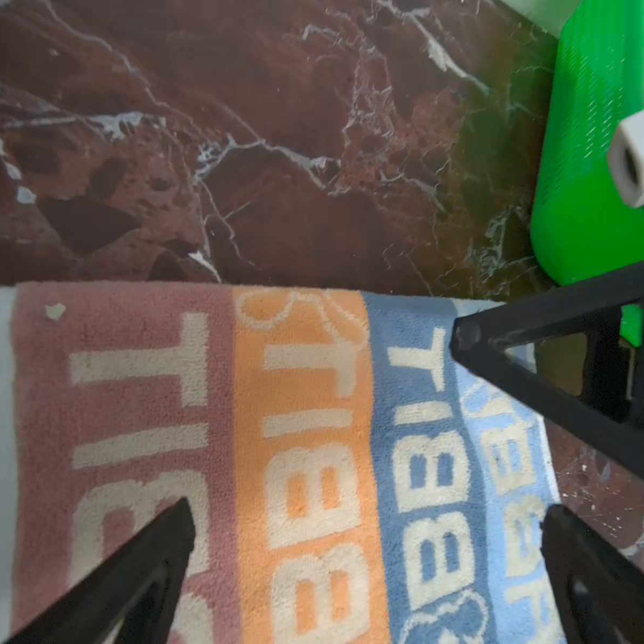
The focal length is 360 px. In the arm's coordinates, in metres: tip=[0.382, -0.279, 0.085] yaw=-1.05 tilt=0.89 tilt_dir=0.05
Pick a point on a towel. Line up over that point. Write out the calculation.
Towel: pixel (361, 470)
Going straight down, the gripper lands at: (282, 498)
Error right in the image ≈ 0.036 m
Error up in the image ≈ 0.009 m
Image right, in the arm's axes = (cos(yaw), sin(yaw)) = (cos(-1.05), sin(-1.05)) = (0.498, -0.867)
Image up, in the arm's axes = (-sin(yaw), cos(yaw)) = (0.867, 0.498)
Move = error right · image right + error up · image up = 0.036 · (0.498, -0.867) + 0.009 · (0.867, 0.498) = (0.026, -0.027) m
New position = tip + move = (0.382, -0.279) + (0.026, -0.027) = (0.408, -0.306) m
Distance to move = √(0.026² + (-0.027)²) = 0.037 m
Lined up before the move (within 0.02 m)? 0.037 ≥ 0.02, so no
